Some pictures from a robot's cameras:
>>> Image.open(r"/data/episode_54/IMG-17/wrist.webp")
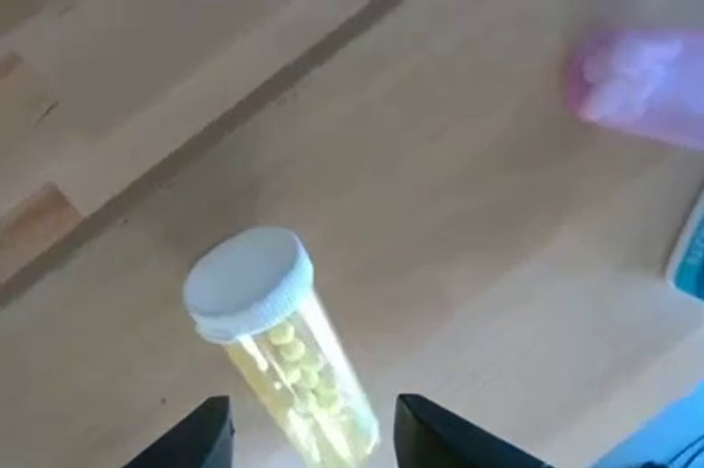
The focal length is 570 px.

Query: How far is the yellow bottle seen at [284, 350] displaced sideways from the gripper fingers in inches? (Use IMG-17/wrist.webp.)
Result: 0.3 in to the left
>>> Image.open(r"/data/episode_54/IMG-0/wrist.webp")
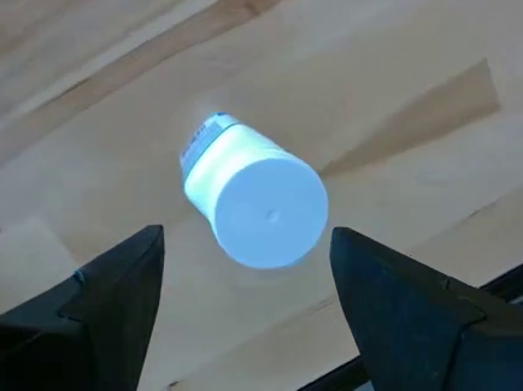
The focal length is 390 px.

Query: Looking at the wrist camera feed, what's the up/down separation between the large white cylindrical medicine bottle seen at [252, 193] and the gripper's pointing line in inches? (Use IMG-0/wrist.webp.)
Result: 0.3 in up
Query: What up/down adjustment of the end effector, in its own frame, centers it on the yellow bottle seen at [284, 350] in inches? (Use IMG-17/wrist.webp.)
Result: 0.4 in up
